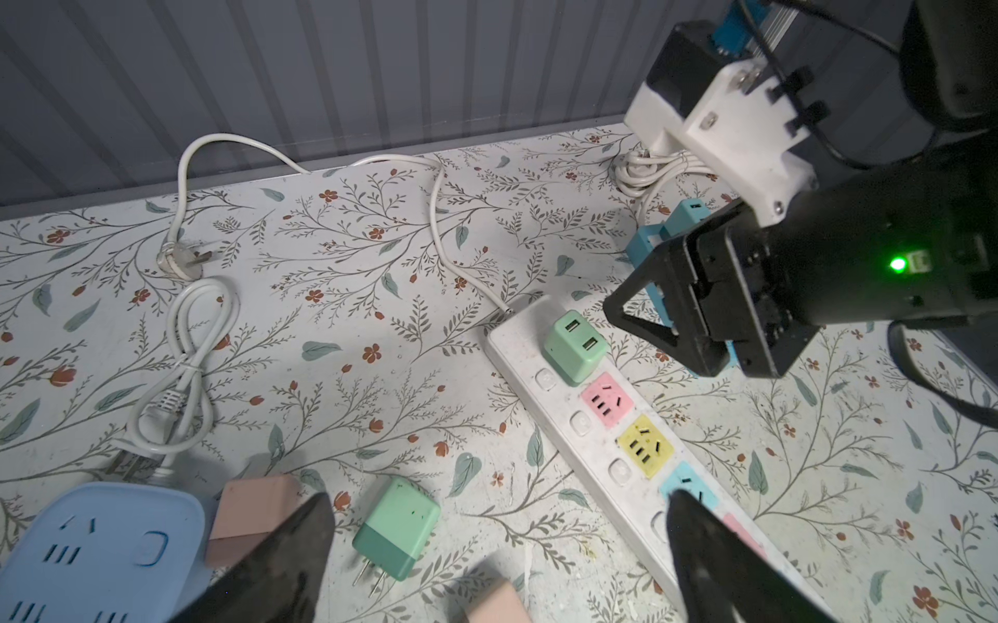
[INFO] TCP line-up move for the plug at (390, 541): left 7 cm; down 14 cm
[INFO] end effector lateral offset to the green adapter at (573, 344): right 6 cm
[INFO] the green adapter at (573, 344) depth along approach from the jaw tips: 15 cm
[INFO] fingertips to the plug at (390, 541) along approach axis: 8 cm
